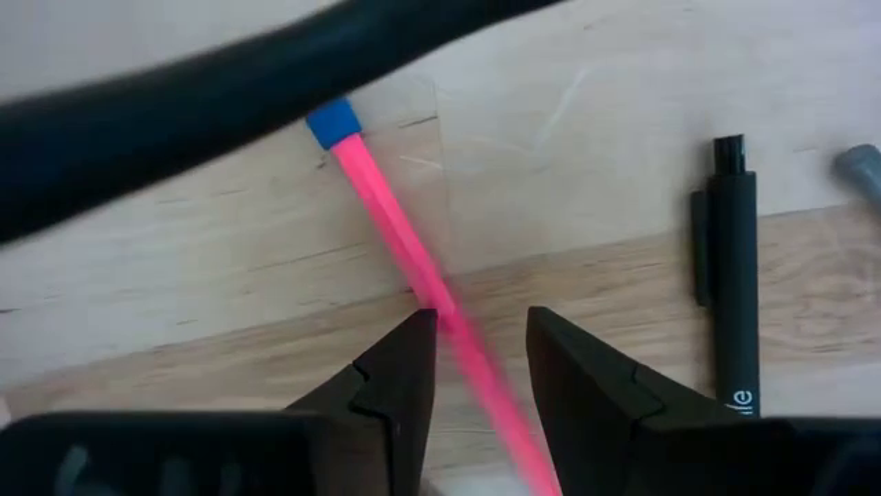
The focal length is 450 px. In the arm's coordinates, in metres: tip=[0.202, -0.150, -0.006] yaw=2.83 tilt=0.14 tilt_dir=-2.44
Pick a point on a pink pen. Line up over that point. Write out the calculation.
Pink pen: at (415, 262)
Going straight down, the gripper lands at: (479, 315)
Error right in the image ~ -0.017 m
Error up in the image ~ 0.017 m
Image right, in the arm's axes = (cos(yaw), sin(yaw)) = (cos(2.83), sin(2.83)) = (-0.952, 0.307)
Image up, in the arm's axes = (-sin(yaw), cos(yaw)) = (-0.307, -0.952)
Move = error right * image right + error up * image up = -0.017 * (-0.952, 0.307) + 0.017 * (-0.307, -0.952) = (0.011, -0.021) m
New position = tip + move = (0.202, -0.150) + (0.011, -0.021) = (0.213, -0.171) m
Distance to move = sqrt(0.011**2 + (-0.021)**2) = 0.024 m
Already lined up (within 0.02 m)? 0.024 >= 0.02, so no
